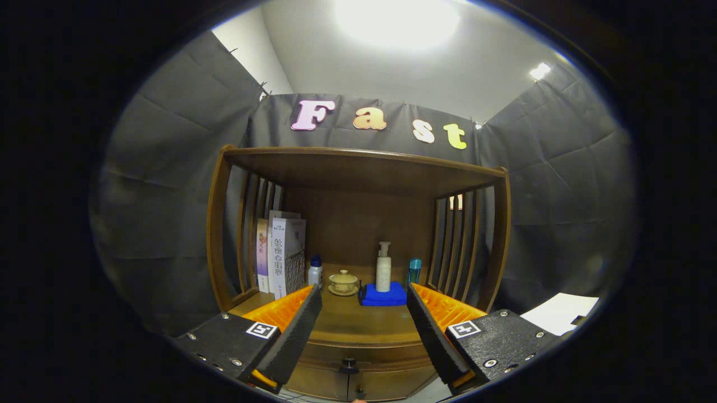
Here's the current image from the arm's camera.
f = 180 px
Prompt: If I'm looking through this camera, how far away is the folded blue cloth located at (383, 295)? Report lengths in cm. Just the number.
Response: 44

Prompt: What's the distance from my viewpoint to the small blue-capped bottle located at (315, 271)? Report lengths in cm. Just the number.
Response: 44

Prompt: The wooden cabinet located at (358, 168) and the saucer located at (349, 293): which is further from the camera?
Response: saucer

Prompt: Which sits further from the lens, the countertop located at (358, 322) or the pump bottle located at (383, 268)?
Response: pump bottle

Prompt: Point (281, 145) or the teal cup located at (414, 270): which one is farther away from the camera?
Response: point (281, 145)

Prompt: Could you estimate how far point (362, 102) is from the camera? Report lengths in cm. Just the number.
Response: 112

